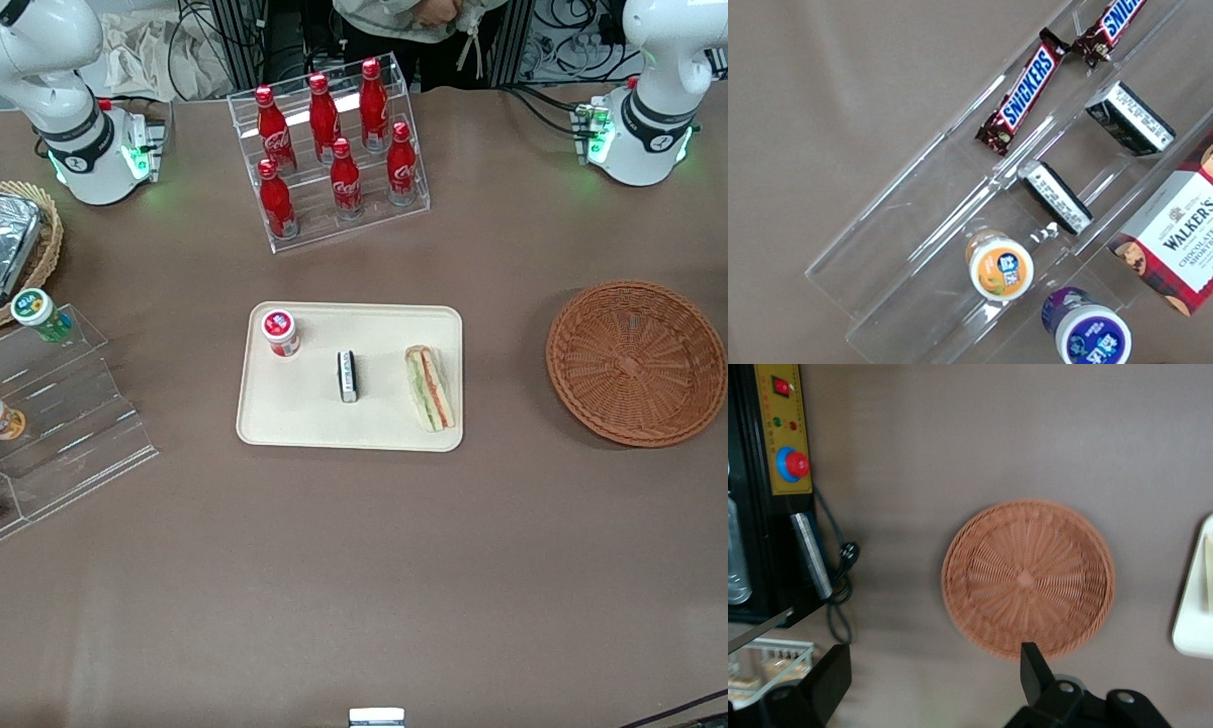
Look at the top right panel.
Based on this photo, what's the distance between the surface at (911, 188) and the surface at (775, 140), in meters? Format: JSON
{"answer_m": 0.163}

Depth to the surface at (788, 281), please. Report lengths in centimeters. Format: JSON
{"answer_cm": 56.9}

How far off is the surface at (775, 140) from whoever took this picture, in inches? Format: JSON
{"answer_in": 22.2}

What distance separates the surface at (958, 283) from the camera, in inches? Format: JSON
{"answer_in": 22.6}

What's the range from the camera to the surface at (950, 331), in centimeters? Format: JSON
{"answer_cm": 57.4}

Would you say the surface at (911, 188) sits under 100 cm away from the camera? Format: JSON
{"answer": true}

